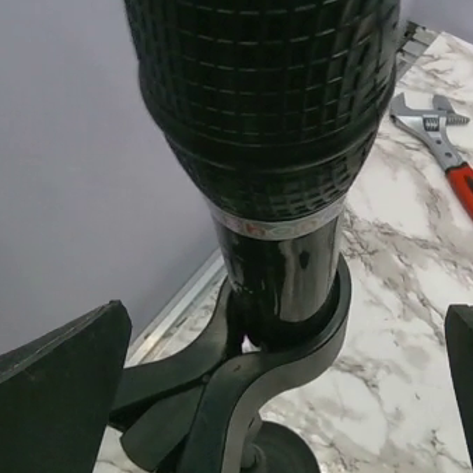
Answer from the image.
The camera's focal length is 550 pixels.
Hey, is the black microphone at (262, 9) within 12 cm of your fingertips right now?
Yes
